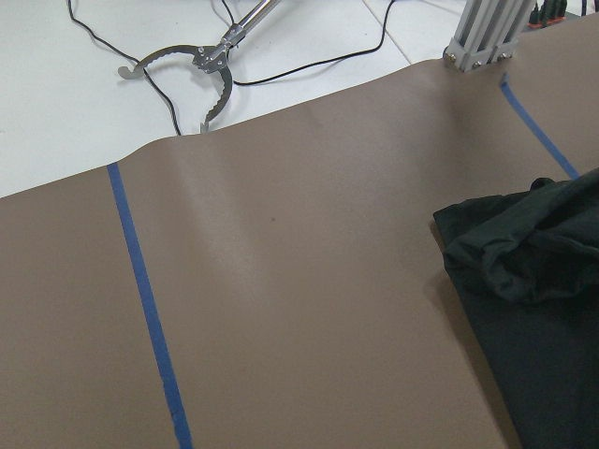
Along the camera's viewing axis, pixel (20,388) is 32 cm out.
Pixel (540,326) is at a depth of 34 cm.
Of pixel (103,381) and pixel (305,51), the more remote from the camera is pixel (305,51).
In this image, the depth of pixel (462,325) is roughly 34 cm.
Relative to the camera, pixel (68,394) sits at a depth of 32 cm.
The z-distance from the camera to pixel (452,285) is 36 cm.
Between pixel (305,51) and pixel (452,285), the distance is 43 cm.
